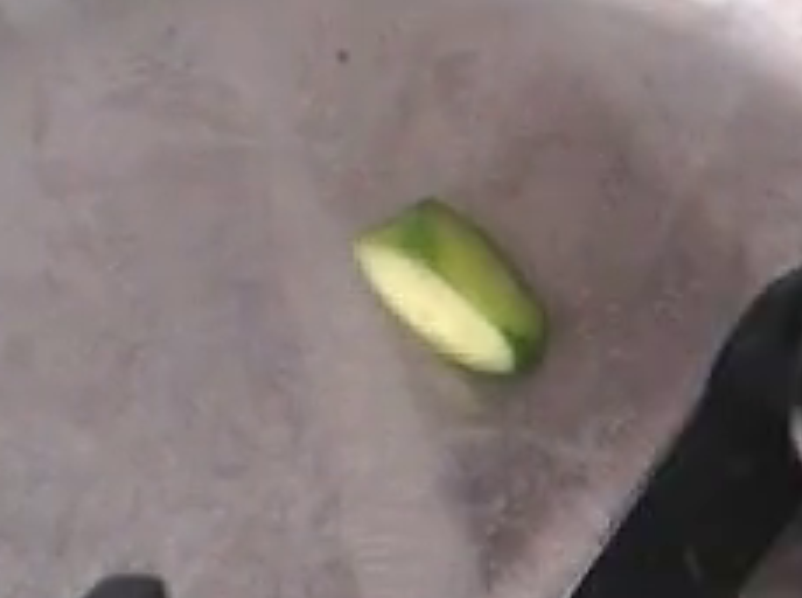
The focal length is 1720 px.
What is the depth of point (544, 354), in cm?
23.4
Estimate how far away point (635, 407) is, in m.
0.232
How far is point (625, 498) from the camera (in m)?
0.230
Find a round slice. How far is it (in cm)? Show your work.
Pixel: (443, 278)
Endpoints: (387, 220), (531, 364)
Size in the image = √((531 − 387)² + (364 − 220)²) = 204 px
Real size ≈ 2.7 cm
Depth = focal length × real size / size in the image = 1720 × 2.7 / 204 = 22.8 cm
